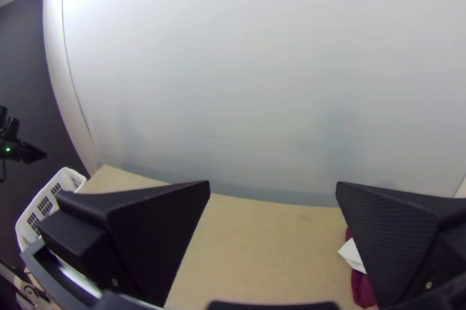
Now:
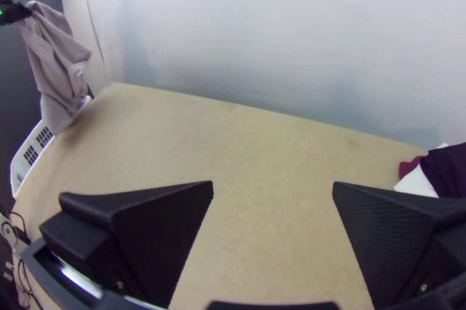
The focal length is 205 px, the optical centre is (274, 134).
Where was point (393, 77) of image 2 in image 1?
[339, 151]
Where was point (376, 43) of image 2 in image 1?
[318, 127]
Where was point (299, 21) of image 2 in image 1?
[250, 119]
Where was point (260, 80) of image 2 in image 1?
[228, 167]
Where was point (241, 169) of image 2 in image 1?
[216, 248]
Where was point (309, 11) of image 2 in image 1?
[257, 110]
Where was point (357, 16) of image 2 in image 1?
[297, 108]
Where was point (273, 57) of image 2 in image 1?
[235, 149]
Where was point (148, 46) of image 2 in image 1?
[131, 135]
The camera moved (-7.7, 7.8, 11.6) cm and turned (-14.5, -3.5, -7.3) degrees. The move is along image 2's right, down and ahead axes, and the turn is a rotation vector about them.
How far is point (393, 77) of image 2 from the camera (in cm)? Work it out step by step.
Match in image 1: (339, 151)
Lens distortion: too large to triangulate
Depth ~ 43.6 cm
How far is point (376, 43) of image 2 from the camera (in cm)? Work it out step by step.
Match in image 1: (318, 127)
Lens distortion: too large to triangulate
Depth ~ 39.9 cm
